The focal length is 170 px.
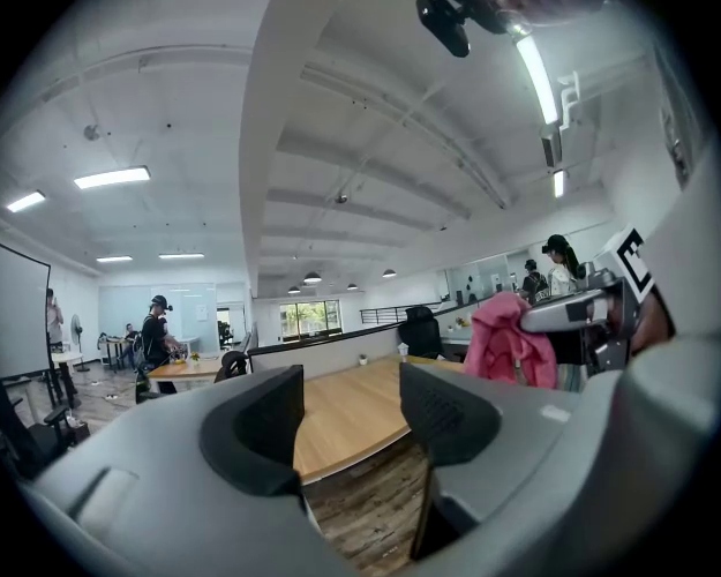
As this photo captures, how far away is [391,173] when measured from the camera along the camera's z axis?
3070mm

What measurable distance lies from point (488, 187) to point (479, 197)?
1124mm

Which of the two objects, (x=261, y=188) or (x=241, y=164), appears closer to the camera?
(x=241, y=164)

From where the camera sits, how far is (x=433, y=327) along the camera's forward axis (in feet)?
5.987

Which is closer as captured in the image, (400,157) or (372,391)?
(372,391)

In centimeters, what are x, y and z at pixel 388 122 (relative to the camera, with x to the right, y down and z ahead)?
(41.7, -240.6, 193.4)

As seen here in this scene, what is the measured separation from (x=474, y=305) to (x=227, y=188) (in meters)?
5.050

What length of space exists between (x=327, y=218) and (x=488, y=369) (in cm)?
491.3

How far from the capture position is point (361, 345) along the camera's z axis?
146.9 centimetres

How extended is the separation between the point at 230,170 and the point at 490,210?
22.523 ft

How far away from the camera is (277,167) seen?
8.276 ft

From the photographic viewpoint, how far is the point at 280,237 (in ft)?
15.463

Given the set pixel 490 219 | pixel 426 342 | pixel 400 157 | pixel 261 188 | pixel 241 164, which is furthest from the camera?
pixel 490 219

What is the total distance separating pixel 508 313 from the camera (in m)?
0.158

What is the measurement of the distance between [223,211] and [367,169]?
336.7 cm

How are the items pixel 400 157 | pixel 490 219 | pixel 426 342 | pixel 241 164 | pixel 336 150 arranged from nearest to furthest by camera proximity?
pixel 241 164 → pixel 426 342 → pixel 336 150 → pixel 400 157 → pixel 490 219

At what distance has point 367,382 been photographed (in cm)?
104.2

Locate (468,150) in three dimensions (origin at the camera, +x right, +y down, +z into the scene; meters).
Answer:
(1.910, -2.395, 2.270)

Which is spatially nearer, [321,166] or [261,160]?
[261,160]

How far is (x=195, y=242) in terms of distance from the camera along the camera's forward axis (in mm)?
3898

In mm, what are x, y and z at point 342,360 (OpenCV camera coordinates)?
(-148, 585, 1348)

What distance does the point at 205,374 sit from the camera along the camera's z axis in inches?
47.94

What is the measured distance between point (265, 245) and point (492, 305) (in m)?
5.980
